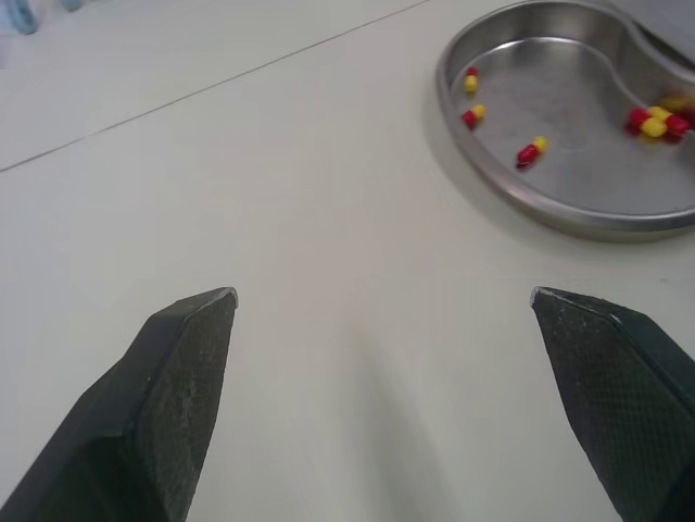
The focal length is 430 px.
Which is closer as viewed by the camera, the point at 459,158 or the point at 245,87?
the point at 459,158

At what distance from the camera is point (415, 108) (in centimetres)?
25.9

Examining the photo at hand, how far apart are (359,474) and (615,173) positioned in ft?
0.60

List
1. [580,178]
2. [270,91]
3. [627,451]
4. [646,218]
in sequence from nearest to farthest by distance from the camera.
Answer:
1. [627,451]
2. [646,218]
3. [580,178]
4. [270,91]

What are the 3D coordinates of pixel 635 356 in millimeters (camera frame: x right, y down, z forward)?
(44, 15, 66)

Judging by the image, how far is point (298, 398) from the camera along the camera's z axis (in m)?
0.17

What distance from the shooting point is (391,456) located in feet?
0.53

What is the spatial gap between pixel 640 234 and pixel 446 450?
4.76 inches

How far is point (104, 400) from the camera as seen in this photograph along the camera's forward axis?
58 millimetres

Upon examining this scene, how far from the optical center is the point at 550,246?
0.19m

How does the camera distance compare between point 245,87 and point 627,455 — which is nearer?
point 627,455

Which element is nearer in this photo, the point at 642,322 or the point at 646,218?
the point at 642,322

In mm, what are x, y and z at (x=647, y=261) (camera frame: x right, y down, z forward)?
(124, 1, 180)

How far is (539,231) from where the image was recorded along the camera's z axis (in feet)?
0.65

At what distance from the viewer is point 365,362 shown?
0.18 m

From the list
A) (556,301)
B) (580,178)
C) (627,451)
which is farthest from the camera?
(580,178)

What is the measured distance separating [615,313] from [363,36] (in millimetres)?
296

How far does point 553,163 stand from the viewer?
218mm

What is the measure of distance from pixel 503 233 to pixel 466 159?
51 millimetres

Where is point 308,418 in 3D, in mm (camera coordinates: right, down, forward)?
(-18, 64, 170)

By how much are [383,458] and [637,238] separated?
0.464 feet

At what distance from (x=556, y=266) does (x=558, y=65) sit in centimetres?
13.6

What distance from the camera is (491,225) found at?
0.666 ft
